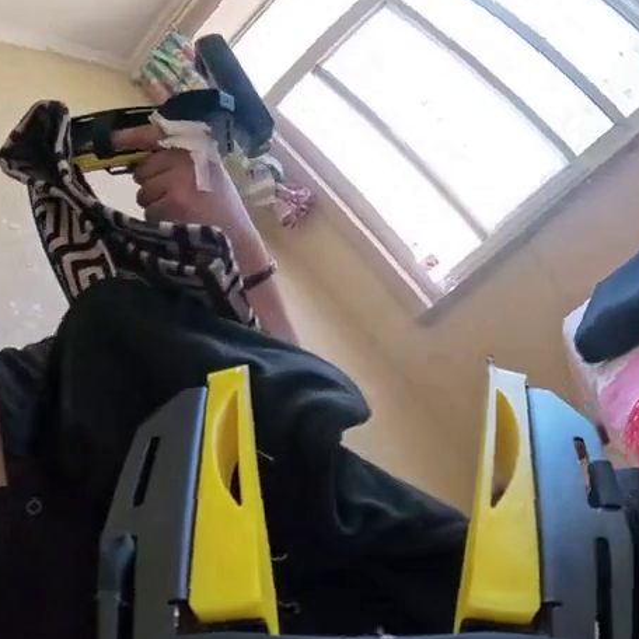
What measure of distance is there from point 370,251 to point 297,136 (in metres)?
1.02

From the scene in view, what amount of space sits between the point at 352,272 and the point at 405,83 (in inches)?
51.01

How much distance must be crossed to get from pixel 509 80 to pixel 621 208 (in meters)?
1.01

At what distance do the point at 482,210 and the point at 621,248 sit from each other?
2.728 ft

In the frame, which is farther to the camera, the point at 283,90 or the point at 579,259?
the point at 283,90

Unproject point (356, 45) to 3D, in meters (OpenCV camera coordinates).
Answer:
(0.205, -1.912, 2.422)

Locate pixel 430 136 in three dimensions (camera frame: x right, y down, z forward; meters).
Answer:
(0.658, -1.152, 2.283)

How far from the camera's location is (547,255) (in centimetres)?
185.9

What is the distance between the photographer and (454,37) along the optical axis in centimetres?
209.0

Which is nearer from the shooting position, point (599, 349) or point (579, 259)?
point (599, 349)

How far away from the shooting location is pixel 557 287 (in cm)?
185.0

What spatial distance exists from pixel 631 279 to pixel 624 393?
38.7cm

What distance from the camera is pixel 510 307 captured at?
198.7 cm

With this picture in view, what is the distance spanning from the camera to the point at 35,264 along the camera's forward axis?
118.6 cm

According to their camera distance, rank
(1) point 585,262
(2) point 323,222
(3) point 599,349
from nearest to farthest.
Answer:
(3) point 599,349
(1) point 585,262
(2) point 323,222

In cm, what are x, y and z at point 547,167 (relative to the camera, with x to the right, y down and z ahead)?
(127.4, -92.2, 197.6)

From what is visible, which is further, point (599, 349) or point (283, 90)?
point (283, 90)

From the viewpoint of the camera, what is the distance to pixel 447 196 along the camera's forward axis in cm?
227.3

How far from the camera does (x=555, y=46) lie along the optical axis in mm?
1820

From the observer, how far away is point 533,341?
1.94 m

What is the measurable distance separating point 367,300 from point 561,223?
1186 mm

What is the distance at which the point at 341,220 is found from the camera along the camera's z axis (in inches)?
93.07

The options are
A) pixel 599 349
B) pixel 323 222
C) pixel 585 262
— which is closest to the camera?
pixel 599 349
